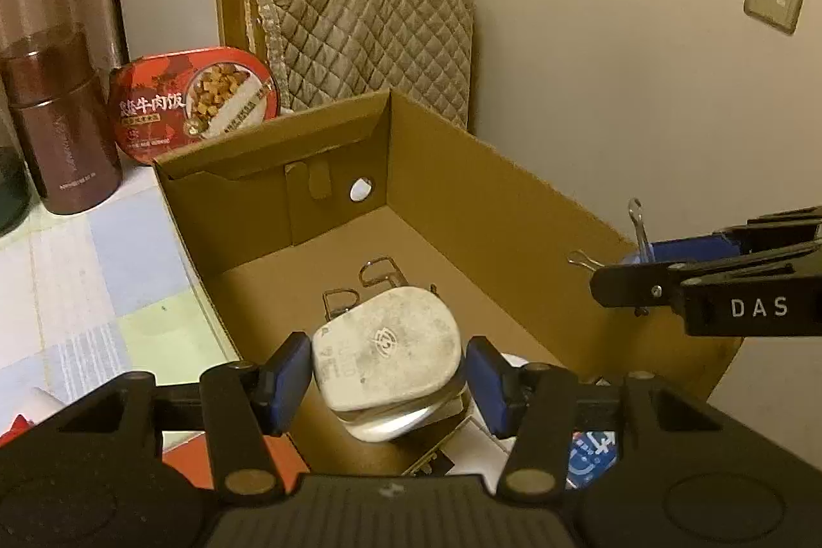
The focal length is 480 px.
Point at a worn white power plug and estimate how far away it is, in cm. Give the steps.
Location: (387, 359)
Opposite edges: (319, 391), (461, 336)
Size in pixels = √((461 - 319)² + (391 - 336)²) = 152 px
True size ≈ 4.7 cm
Depth = focal length × true size / size in pixels = 480 × 4.7 / 152 = 14.8 cm
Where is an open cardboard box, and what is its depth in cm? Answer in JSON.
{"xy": [486, 180], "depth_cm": 34.9}
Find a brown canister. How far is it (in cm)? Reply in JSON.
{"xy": [59, 128], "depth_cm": 40.1}
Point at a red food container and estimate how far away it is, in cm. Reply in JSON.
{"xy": [194, 109], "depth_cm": 50.9}
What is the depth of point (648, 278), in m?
0.179
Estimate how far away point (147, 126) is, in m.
0.502
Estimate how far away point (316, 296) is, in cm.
39.1
